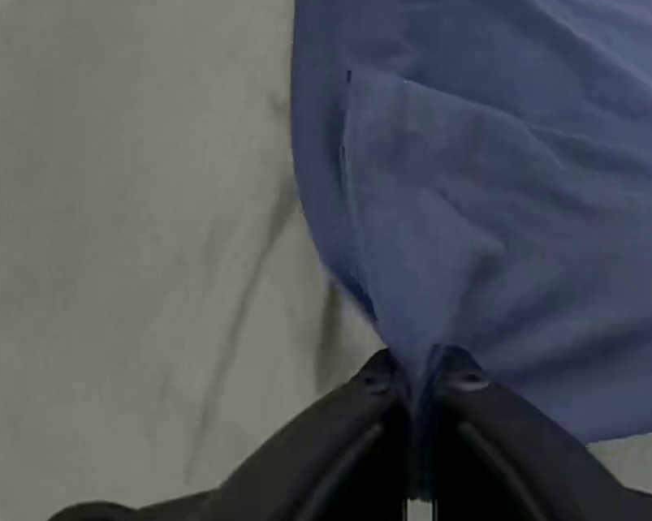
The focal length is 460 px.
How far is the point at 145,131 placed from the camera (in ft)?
0.597

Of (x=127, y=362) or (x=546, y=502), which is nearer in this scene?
(x=546, y=502)

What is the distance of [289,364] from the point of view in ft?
0.557

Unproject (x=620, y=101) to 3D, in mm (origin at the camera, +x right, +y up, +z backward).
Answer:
(152, 78, -194)

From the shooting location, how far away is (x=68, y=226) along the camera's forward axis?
0.174m

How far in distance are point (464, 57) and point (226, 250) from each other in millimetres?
139

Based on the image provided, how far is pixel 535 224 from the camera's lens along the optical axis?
182mm

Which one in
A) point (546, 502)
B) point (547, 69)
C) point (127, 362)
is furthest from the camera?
point (547, 69)

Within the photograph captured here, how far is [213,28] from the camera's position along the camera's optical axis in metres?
0.192

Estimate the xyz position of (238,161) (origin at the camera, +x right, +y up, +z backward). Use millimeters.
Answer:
(-36, 38, -182)

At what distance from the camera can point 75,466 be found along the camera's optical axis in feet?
0.518

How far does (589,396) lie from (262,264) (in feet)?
0.490

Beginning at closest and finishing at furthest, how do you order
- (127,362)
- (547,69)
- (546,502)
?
(546,502), (127,362), (547,69)

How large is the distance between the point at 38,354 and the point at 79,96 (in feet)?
0.363

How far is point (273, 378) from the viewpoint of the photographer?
16.9 cm

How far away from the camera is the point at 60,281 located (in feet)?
0.557

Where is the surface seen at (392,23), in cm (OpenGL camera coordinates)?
(2.9, 11.2, -19.8)

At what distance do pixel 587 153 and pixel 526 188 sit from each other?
3.9 centimetres

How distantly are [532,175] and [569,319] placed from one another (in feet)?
0.213

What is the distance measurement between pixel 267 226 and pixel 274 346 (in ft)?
0.149

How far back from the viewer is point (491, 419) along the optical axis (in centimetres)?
7.7

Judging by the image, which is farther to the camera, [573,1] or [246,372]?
[573,1]

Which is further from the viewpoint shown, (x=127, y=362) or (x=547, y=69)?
(x=547, y=69)
